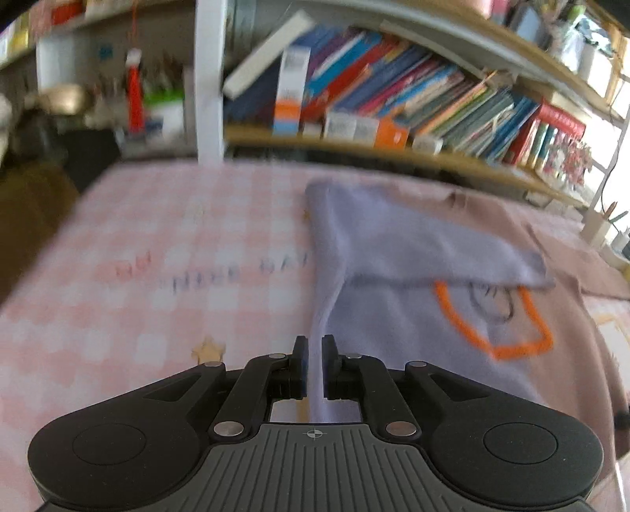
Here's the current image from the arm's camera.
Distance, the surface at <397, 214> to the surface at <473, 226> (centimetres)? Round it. 12
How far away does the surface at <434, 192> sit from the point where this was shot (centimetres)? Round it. 45
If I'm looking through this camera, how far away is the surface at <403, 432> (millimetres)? 57
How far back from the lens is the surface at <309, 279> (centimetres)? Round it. 27
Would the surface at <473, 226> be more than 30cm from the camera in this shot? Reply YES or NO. YES
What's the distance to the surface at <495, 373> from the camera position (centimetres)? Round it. 20
